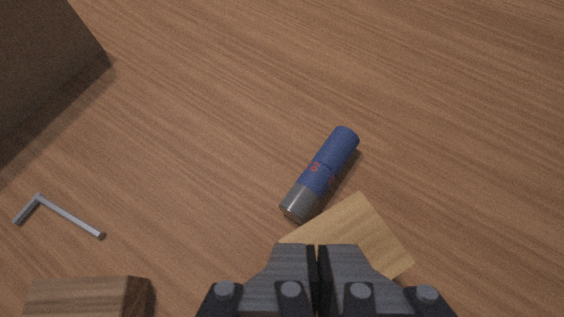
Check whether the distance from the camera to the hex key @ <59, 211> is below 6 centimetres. nope
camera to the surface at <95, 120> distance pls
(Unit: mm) Close to 173 millimetres.
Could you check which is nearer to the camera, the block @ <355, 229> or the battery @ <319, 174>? The closer one is the block.
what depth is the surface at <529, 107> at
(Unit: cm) 16.3 centimetres.
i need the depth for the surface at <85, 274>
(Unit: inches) I'd say 5.4 inches.
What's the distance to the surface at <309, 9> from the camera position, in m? I'd say 0.204 metres.
